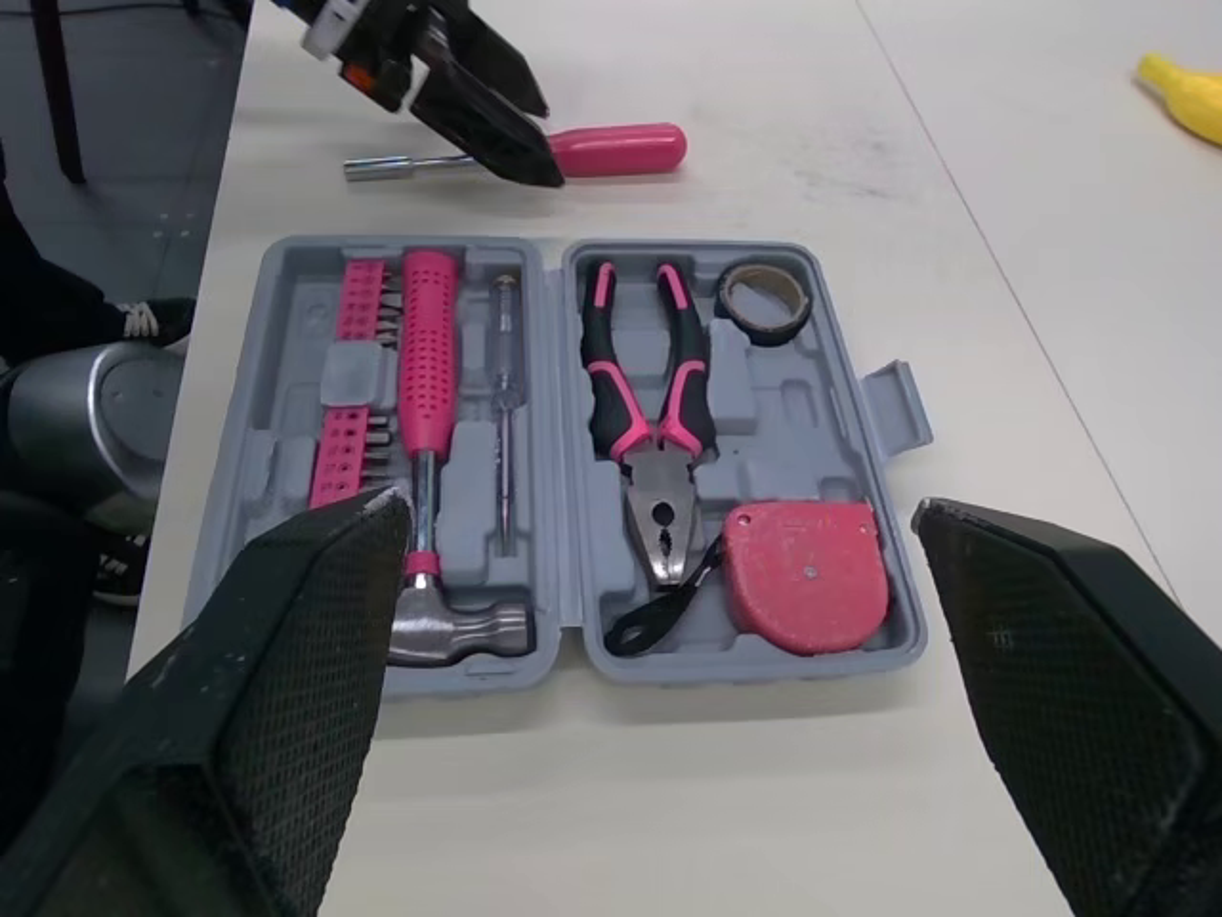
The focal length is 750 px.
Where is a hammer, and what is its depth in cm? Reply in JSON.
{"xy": [430, 631], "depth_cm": 24.5}
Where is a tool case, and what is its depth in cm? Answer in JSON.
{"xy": [808, 430], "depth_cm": 30.3}
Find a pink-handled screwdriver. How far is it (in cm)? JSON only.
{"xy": [631, 148], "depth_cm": 38.0}
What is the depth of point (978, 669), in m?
0.086
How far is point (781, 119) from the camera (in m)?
0.433
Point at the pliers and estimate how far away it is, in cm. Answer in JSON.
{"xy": [655, 459], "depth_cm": 28.4}
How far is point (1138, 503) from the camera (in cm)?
31.9
